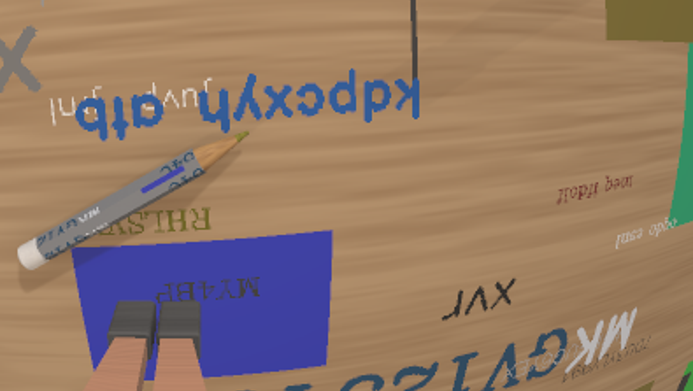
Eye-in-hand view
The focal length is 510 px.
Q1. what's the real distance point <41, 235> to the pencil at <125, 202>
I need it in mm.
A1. As the crow flies, point <41, 235> to the pencil at <125, 202> is 32 mm.

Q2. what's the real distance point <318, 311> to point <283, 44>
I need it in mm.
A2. As the crow flies, point <318, 311> to point <283, 44> is 95 mm.

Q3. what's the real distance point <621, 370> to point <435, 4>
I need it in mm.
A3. As the crow flies, point <621, 370> to point <435, 4> is 238 mm.

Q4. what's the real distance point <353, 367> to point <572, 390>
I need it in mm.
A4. As the crow flies, point <353, 367> to point <572, 390> is 141 mm.

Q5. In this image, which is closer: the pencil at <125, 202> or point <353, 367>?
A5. Comparing the pencil at <125, 202> and point <353, 367>, the smaller distance from the camera belongs to the pencil at <125, 202>.

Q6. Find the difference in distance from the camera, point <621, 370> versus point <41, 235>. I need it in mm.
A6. Taking point <41, 235> as the reference, point <621, 370> is farther away by 124 mm.

